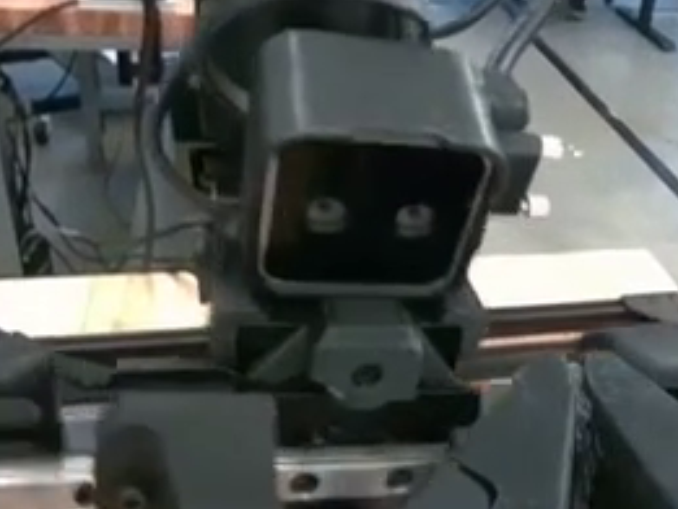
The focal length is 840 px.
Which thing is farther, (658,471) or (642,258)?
(642,258)

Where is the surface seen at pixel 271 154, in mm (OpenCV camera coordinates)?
(-11, -18, 161)

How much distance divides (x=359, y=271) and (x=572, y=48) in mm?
4394

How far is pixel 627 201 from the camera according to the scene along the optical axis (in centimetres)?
279.8

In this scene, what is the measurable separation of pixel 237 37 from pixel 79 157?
8.728 ft

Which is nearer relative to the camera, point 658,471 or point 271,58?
point 658,471

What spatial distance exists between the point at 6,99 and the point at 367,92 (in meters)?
1.635

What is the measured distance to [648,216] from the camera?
270.6 centimetres

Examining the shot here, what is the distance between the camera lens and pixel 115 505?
15.8cm

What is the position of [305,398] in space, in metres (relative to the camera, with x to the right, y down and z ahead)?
(-0.006, 0.030, 0.180)

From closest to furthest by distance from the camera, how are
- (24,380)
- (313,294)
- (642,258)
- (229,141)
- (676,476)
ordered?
1. (676,476)
2. (24,380)
3. (313,294)
4. (229,141)
5. (642,258)

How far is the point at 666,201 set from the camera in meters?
2.805

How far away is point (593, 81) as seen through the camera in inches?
151.39

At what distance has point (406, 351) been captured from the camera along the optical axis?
0.573 feet

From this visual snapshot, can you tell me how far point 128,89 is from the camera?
2.897 meters

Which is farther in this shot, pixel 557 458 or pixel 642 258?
pixel 642 258

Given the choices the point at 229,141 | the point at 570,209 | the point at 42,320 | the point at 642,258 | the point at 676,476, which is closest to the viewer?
the point at 676,476

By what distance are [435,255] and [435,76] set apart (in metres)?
0.038

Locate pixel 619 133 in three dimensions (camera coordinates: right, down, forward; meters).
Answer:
(1.138, -0.494, 3.302)

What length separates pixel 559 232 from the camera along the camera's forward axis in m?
2.608

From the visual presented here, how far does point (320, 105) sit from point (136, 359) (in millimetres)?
543

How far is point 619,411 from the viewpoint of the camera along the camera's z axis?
0.277 ft

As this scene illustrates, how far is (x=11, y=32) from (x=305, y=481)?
4.902 feet
